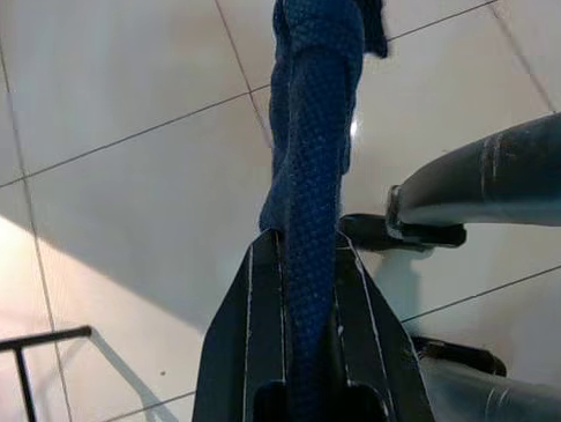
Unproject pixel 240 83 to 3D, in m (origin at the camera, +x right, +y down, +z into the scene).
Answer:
(-0.080, -0.250, 0.903)

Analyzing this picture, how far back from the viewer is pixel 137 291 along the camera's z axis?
0.84 m

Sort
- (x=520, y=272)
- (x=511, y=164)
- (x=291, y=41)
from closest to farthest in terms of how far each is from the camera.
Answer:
(x=291, y=41) < (x=511, y=164) < (x=520, y=272)

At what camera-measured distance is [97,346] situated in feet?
2.69

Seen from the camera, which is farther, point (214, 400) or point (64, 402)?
point (64, 402)

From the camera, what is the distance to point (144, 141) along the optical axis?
2.929 feet

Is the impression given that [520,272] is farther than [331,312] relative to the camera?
Yes

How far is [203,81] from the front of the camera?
0.91m

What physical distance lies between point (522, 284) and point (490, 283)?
49 mm

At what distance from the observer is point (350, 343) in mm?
71

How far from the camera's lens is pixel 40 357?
81.9 centimetres

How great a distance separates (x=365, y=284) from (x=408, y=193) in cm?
47.9

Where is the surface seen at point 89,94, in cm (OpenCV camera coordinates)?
(-38.6, -23.5, 90.9)

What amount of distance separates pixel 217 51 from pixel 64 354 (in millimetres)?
637

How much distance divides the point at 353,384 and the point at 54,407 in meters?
0.89

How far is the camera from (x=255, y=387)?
63 millimetres

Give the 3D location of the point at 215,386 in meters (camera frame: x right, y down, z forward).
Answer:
(-0.009, 0.024, 0.066)

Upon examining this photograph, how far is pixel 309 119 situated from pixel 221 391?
1.81 inches

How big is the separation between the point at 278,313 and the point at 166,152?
85.3cm

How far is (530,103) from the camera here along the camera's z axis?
2.786 feet

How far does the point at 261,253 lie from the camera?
86 millimetres

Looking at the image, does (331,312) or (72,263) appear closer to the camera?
(331,312)

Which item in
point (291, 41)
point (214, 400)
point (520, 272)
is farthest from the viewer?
point (520, 272)
